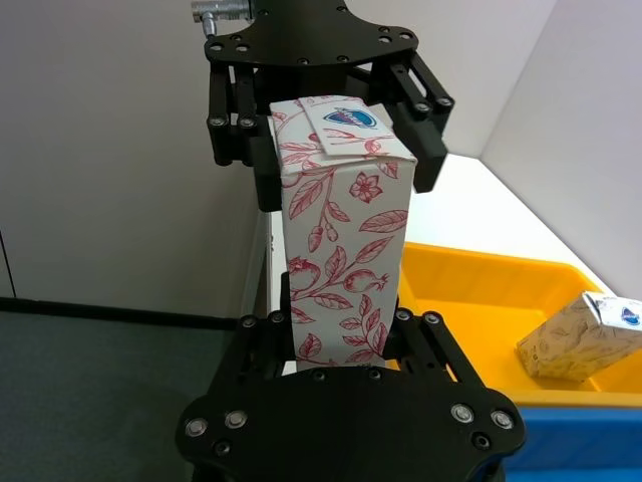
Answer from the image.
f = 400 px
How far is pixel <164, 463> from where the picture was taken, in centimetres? 85.3 cm
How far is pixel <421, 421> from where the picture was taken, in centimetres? 10.4 cm
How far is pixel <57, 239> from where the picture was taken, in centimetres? 94.7 cm
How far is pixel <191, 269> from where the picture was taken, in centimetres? 103.8 cm
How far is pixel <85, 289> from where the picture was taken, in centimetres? 105.2 cm
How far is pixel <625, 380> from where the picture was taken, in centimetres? 35.5 cm
